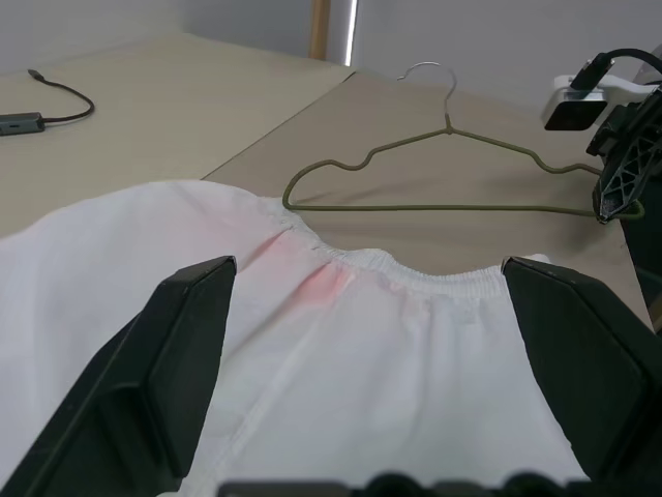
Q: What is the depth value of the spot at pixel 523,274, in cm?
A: 9.5
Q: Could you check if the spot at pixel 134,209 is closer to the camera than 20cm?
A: nope
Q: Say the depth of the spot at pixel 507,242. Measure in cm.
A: 34.9
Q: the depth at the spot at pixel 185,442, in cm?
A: 7.2
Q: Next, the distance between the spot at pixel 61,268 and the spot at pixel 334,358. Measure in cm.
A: 18.7
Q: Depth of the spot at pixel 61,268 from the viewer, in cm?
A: 26.0
